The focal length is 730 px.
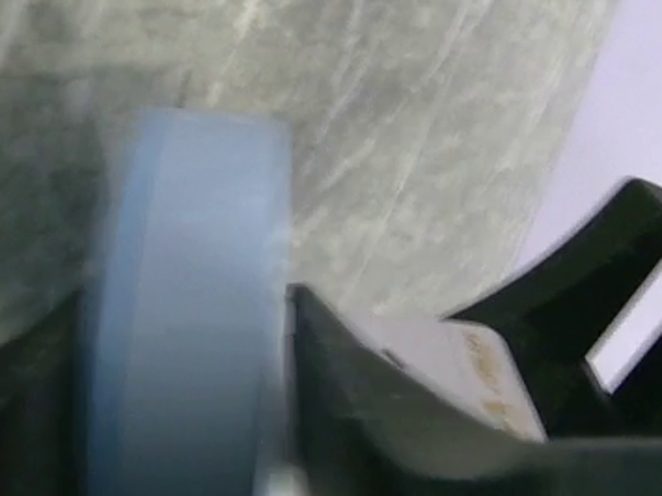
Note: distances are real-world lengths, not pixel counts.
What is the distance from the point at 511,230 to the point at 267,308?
0.602 meters

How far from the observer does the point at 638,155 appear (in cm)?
72.6

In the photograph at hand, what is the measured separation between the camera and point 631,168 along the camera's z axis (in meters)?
0.732

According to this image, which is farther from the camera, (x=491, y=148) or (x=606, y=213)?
(x=491, y=148)

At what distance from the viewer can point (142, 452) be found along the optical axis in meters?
0.101

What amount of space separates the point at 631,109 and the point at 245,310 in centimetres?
69.1

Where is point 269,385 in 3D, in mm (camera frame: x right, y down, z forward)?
(-10, 21, 111)

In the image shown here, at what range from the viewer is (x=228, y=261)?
11.4cm

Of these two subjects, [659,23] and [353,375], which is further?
[659,23]

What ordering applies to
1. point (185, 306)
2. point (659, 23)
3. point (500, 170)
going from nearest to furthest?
point (185, 306)
point (500, 170)
point (659, 23)

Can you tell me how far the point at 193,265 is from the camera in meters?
0.113

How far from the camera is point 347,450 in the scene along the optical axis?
70 millimetres

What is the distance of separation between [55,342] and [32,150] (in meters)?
0.073

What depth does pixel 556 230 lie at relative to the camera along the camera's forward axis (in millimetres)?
773

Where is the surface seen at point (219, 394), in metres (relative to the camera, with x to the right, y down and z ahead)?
(-0.016, 0.021, 0.106)

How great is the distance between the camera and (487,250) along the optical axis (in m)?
0.636

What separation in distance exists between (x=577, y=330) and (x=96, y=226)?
12.8 centimetres

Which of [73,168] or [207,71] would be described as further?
[207,71]

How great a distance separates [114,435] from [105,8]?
4.07 inches

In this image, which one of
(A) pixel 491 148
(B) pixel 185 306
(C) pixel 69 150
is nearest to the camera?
(B) pixel 185 306

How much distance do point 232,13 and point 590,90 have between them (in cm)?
60.3

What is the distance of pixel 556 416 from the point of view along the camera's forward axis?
0.209m

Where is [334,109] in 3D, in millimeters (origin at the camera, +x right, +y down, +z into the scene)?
(1, -54, 283)
